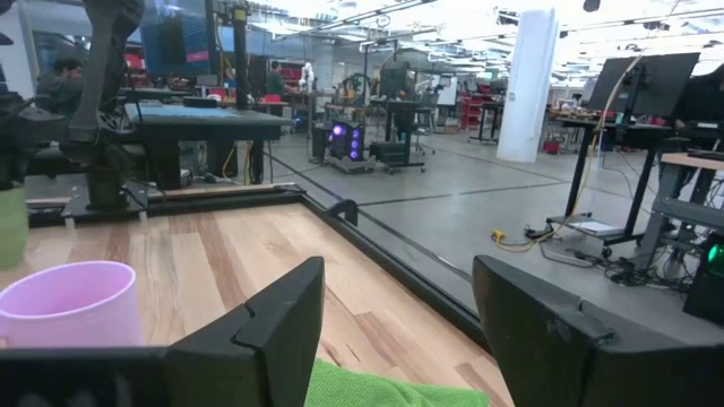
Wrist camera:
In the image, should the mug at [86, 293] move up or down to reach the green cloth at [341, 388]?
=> down
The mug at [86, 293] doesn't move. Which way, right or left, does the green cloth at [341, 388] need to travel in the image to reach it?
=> left
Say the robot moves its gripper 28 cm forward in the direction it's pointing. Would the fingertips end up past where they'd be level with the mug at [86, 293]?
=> yes
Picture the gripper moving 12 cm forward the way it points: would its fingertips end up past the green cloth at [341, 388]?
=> yes
